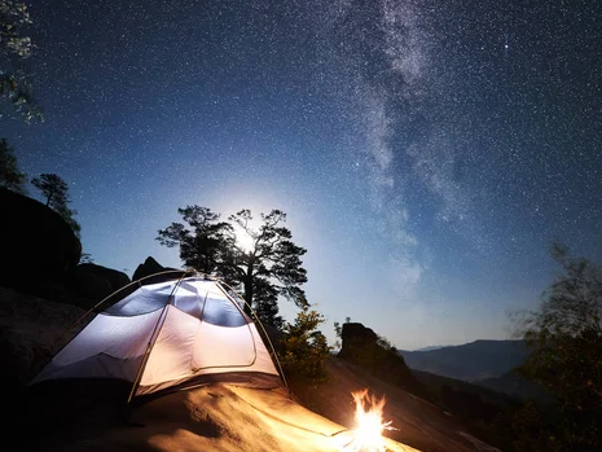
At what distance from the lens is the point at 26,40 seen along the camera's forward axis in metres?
6.81

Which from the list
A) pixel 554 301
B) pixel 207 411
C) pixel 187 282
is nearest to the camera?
pixel 207 411

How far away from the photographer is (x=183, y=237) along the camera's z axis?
28.1m

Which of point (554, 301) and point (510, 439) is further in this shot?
point (510, 439)

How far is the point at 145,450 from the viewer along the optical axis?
398 centimetres

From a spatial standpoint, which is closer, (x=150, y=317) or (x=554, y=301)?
(x=150, y=317)

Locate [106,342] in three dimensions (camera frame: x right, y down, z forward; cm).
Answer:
(-391, 231, 620)

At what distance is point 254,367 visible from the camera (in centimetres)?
733

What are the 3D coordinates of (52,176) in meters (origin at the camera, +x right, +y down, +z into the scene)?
(-24.17, -4.90, 29.64)

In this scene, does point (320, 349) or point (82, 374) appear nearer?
point (82, 374)

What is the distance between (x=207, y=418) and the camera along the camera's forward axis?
5424mm

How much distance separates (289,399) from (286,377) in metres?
1.66

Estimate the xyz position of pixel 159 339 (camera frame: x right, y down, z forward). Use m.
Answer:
(-2.84, 2.26, 6.19)

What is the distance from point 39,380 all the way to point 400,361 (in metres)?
30.6

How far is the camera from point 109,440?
13.4 ft

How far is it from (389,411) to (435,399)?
20.7 meters

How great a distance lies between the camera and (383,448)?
6.19 metres

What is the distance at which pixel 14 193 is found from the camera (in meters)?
21.1

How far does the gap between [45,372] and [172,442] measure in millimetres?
3392

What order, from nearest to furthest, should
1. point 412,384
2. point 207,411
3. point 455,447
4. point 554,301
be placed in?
point 207,411 → point 455,447 → point 554,301 → point 412,384

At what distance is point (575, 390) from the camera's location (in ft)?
44.3

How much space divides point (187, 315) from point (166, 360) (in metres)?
1.06

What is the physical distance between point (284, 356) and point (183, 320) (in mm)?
4783
